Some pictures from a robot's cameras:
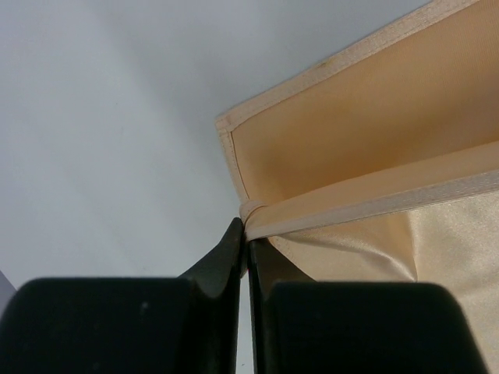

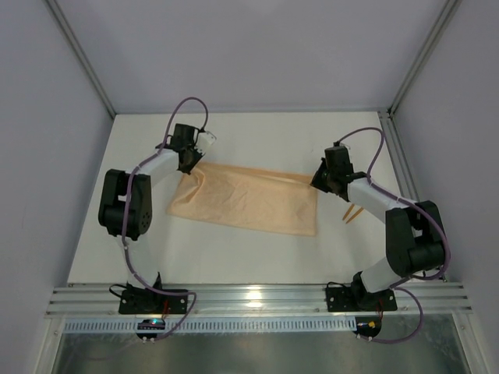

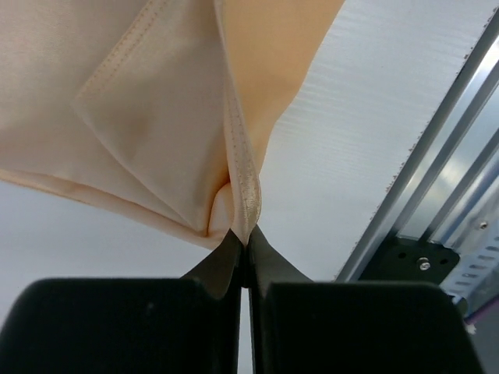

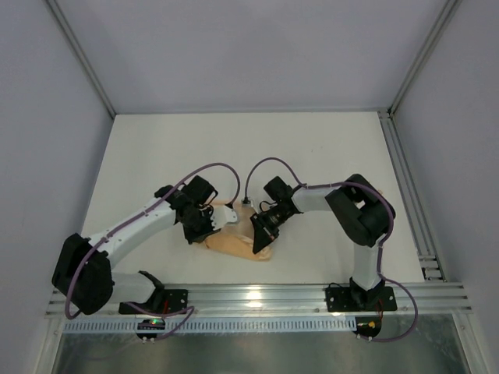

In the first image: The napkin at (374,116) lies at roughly 5.7 inches from the camera.
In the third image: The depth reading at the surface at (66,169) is 7.6 inches.
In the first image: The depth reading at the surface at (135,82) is 7.4 inches.
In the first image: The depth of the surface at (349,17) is 5.3 inches.
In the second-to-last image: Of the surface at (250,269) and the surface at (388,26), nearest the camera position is the surface at (250,269).
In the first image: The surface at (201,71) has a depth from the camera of 6.7 inches.
